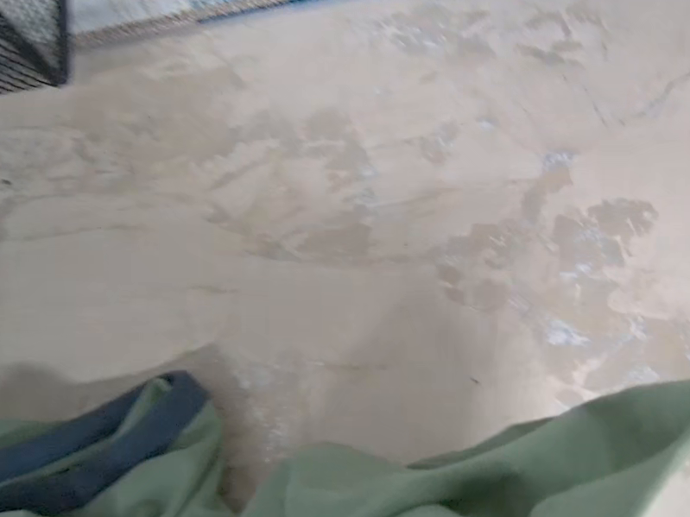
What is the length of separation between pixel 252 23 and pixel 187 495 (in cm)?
29.1

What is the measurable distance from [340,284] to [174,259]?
0.325 feet

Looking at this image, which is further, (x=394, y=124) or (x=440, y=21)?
(x=440, y=21)

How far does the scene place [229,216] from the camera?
36.7 centimetres

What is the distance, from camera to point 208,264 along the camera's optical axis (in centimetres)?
35.6

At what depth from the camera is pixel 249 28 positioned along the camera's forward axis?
42.6 centimetres

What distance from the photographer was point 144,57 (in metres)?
0.434

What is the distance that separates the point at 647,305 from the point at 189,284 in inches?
10.01

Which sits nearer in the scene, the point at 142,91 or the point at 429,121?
the point at 429,121

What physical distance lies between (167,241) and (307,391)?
123mm

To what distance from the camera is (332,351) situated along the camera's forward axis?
0.317 m

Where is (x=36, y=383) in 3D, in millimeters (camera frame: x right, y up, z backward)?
(-162, -67, -349)

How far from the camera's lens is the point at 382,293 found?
1.064 ft

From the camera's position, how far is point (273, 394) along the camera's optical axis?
0.315 meters

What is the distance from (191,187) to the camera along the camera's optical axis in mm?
381

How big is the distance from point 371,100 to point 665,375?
0.233m

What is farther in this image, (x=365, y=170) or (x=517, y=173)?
(x=365, y=170)

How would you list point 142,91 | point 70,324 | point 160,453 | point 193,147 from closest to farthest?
point 160,453
point 70,324
point 193,147
point 142,91

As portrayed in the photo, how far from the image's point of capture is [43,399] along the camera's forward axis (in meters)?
0.344

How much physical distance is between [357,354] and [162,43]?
9.75 inches

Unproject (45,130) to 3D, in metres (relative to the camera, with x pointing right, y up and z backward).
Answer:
(-0.182, 0.071, -0.424)

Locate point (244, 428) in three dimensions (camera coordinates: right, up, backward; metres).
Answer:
(-0.050, -0.084, -0.310)

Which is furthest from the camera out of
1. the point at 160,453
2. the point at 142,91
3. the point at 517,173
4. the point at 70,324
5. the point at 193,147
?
the point at 142,91
